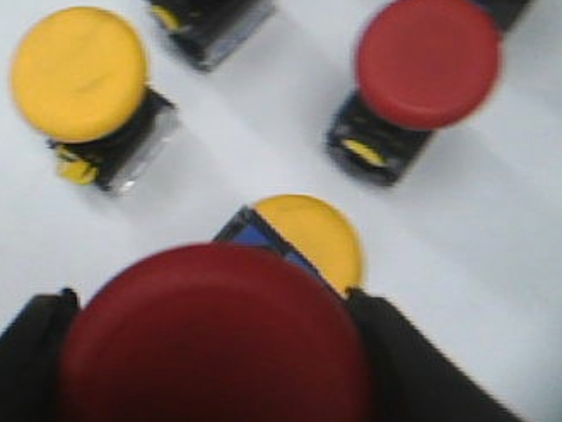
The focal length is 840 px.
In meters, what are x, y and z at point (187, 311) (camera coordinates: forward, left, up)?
(0.098, 0.011, -0.012)

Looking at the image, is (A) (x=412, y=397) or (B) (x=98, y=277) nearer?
(A) (x=412, y=397)

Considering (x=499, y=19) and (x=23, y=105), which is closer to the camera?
(x=23, y=105)

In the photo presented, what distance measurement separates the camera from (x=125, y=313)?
98 mm

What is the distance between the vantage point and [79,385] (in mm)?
96

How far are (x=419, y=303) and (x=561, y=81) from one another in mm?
92

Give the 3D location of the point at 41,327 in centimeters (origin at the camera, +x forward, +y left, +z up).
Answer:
(9.9, 2.8, -1.4)

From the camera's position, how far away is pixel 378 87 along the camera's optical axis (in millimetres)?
222

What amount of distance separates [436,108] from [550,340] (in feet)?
0.344

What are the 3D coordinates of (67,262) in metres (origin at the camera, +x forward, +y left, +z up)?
(0.288, 0.074, -0.018)

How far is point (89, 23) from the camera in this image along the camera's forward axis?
224mm

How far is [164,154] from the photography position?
29.4cm

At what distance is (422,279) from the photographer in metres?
0.289

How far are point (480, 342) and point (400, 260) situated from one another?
0.119 ft

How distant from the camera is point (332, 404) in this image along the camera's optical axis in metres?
0.097

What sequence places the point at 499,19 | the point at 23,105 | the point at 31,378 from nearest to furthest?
the point at 31,378 < the point at 23,105 < the point at 499,19

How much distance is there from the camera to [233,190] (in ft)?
0.961

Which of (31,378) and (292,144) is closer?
(31,378)

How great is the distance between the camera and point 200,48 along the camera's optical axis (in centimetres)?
27.3

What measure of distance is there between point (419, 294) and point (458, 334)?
0.017m

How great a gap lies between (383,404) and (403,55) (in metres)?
0.146

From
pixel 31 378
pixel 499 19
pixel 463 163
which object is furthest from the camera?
pixel 463 163
